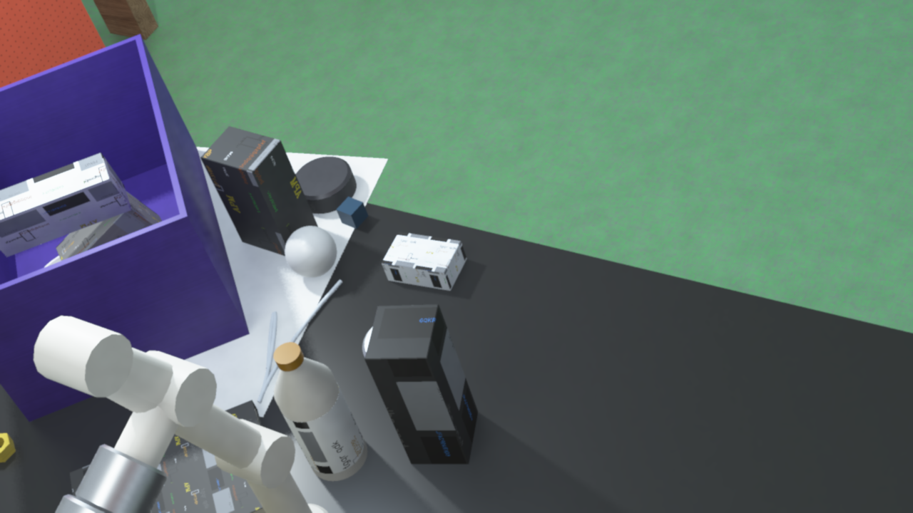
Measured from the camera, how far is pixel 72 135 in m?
1.988

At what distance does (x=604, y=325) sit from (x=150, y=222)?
60.5 cm

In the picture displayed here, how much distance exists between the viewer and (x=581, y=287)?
5.654 feet

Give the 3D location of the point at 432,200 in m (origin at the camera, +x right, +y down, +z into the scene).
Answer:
(-0.054, -0.125, 3.140)

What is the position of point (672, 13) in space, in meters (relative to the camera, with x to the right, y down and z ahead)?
(0.522, -0.589, 3.392)

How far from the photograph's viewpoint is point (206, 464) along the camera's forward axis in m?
1.641

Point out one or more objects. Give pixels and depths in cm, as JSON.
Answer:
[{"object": "box", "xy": [424, 261], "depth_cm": 176.6}]

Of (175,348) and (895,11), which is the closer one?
(175,348)

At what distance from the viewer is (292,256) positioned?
1.800 m

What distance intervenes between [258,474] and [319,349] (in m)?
0.375

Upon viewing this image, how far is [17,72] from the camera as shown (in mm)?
2880

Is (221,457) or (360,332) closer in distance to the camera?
(221,457)

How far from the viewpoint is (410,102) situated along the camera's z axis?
133.56 inches

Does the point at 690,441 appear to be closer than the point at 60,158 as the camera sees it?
Yes

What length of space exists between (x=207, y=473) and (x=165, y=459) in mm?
64

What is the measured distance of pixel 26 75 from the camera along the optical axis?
2.903 meters

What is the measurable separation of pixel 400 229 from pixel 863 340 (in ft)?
2.038

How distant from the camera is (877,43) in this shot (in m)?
3.151
